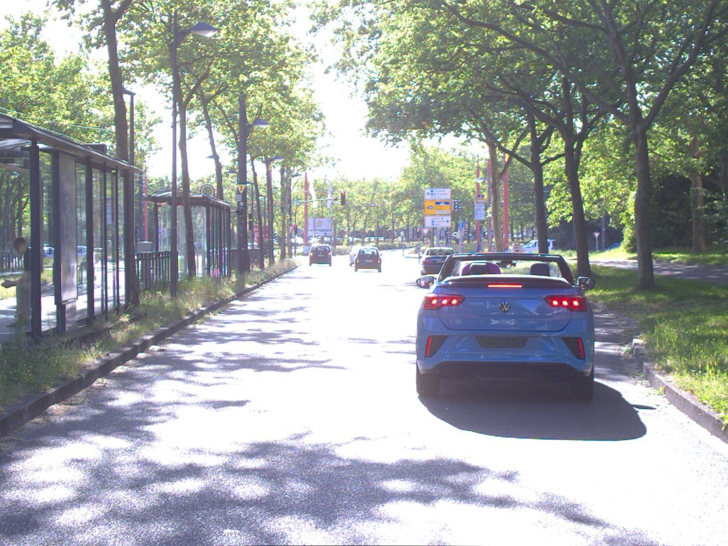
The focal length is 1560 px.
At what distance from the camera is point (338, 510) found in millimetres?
8930

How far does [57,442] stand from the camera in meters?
11.7

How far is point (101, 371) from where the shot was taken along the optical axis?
16.6m

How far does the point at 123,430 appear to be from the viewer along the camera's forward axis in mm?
12569

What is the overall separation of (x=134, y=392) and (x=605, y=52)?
30.4 meters

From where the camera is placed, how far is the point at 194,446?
11.6 m

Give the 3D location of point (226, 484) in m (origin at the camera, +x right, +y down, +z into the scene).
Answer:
(-0.86, 1.32, 9.79)

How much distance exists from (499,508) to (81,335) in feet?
34.7

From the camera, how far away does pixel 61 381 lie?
14.7 m

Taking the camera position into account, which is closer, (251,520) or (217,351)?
(251,520)

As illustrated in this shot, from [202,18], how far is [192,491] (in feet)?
90.4

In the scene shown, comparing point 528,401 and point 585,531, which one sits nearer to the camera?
point 585,531

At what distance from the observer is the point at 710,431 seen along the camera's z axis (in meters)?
13.2

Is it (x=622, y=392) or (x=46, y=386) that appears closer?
(x=46, y=386)

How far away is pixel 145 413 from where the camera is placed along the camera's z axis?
13.8 metres

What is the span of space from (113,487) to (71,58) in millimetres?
69776

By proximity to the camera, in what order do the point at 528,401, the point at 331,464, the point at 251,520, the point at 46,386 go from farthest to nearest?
1. the point at 528,401
2. the point at 46,386
3. the point at 331,464
4. the point at 251,520

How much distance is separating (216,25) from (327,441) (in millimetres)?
29398

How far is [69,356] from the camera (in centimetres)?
1612

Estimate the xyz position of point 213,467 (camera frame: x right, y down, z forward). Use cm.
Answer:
(-102, 131, 1057)

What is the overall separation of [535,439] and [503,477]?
210 centimetres

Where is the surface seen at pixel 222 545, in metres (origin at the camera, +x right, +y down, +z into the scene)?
(-0.72, 1.38, 7.93)

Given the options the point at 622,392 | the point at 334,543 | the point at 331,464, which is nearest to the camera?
the point at 334,543
